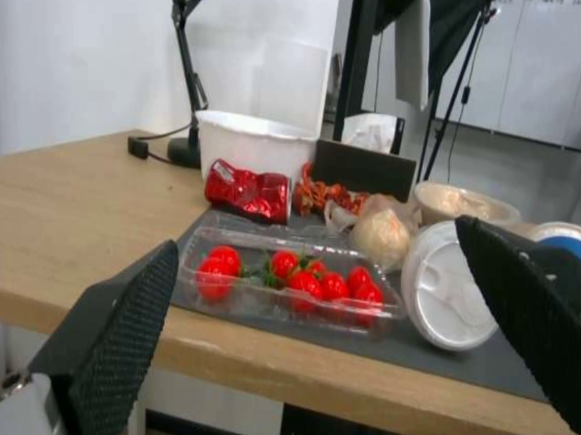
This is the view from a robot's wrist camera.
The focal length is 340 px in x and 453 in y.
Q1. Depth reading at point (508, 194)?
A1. 283.3 centimeters or so.

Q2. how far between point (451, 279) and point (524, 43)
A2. Best guess: 268.3 centimeters.

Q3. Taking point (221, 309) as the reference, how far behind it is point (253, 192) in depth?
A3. My estimate is 20.6 centimeters.

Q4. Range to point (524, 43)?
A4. It's roughly 230.2 centimeters from the lens.

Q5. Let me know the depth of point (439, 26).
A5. It's roughly 122.1 centimeters from the lens.

